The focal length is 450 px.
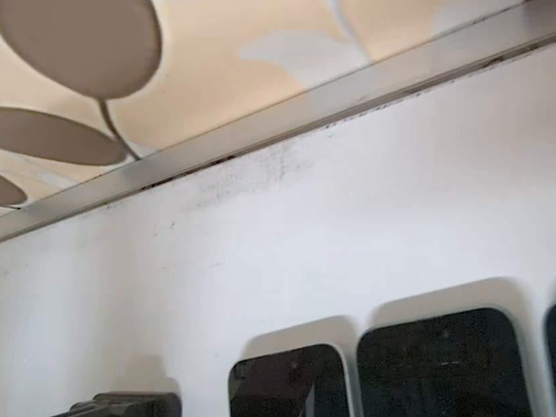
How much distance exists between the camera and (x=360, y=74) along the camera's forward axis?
255 mm

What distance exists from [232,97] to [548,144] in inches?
7.26

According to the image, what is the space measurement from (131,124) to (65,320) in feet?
0.46

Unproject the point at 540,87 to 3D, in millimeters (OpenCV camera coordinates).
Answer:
(110, -48, 178)

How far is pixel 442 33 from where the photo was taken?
0.755ft

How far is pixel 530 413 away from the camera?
0.14 m

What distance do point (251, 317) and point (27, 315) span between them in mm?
220

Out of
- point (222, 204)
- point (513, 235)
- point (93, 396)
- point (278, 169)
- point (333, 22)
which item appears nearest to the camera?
point (513, 235)

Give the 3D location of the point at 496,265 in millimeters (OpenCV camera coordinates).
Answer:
(90, 21, 172)

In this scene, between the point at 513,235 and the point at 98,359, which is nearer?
the point at 513,235

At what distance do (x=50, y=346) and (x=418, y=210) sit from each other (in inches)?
11.23

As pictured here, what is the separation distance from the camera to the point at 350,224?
8.67 inches

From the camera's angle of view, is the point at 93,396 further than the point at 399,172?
Yes

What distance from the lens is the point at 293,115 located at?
10.85 inches

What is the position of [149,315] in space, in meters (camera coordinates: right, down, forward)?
(-0.076, 0.063, 0.294)

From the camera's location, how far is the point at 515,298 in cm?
16.4

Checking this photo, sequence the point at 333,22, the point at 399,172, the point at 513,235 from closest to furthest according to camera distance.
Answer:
the point at 513,235, the point at 399,172, the point at 333,22

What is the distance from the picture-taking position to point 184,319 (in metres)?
0.28

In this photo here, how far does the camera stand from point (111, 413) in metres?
0.26

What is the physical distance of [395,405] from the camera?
17.5cm

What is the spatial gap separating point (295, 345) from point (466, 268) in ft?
0.30

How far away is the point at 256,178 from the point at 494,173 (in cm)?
13.3
